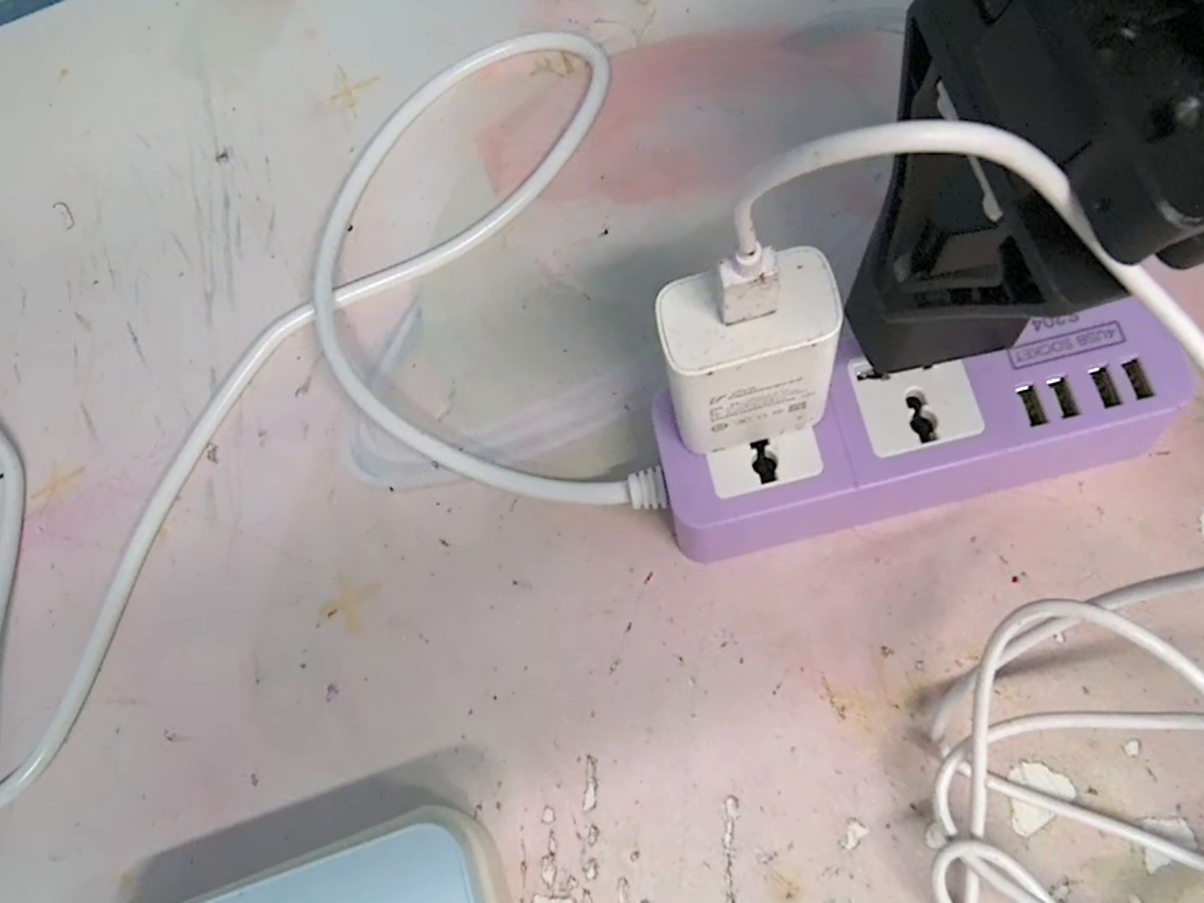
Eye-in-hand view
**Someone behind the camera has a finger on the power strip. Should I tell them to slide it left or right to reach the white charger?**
left

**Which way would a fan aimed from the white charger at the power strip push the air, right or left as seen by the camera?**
right

